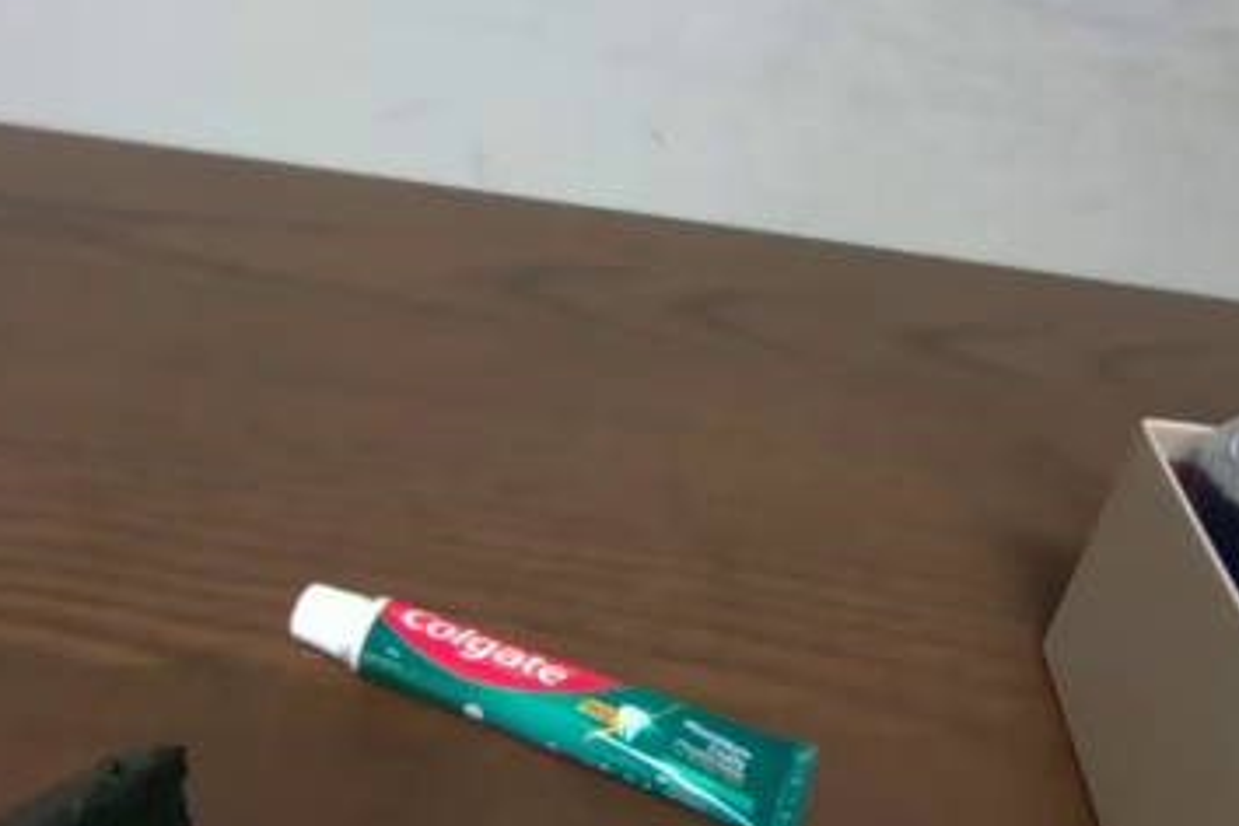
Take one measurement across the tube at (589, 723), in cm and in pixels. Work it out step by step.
Real size ≈ 14.5 cm
Endpoints: (293, 620), (802, 798)
Size in the image = √((802 − 293)² + (798 − 620)²) = 539 px
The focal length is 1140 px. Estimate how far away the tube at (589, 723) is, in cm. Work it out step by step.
Distance = focal length × real size / size in the image = 1140 × 14.5 / 539 = 30.7 cm
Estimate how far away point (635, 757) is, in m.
0.294
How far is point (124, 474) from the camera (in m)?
0.368
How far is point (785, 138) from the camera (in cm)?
59.2
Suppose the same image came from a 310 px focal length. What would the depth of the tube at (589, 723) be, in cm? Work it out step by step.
Distance = focal length × real size / size in the image = 310 × 14.5 / 539 = 8.3 cm
